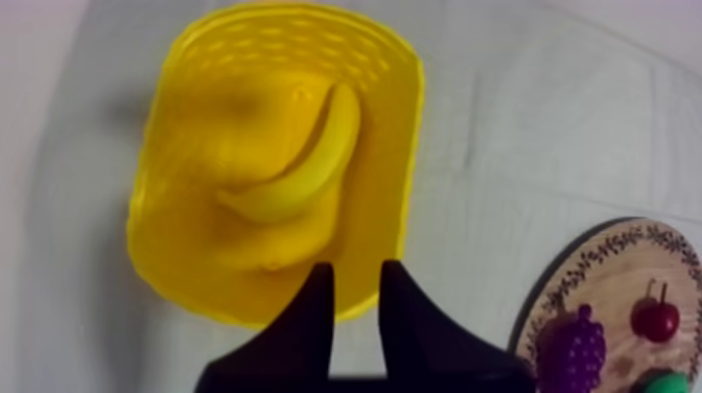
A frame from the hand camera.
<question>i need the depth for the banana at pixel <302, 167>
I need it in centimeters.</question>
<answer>About 37.3 centimeters.</answer>
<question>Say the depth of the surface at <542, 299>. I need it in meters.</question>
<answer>About 0.365 meters.</answer>
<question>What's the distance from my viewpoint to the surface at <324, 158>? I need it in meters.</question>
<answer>About 0.374 meters.</answer>
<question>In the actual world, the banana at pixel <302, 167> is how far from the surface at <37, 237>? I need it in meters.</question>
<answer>About 0.327 meters.</answer>
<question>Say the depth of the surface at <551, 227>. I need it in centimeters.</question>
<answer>About 38.5 centimeters.</answer>
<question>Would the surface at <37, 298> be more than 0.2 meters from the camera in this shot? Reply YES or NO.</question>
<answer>YES.</answer>
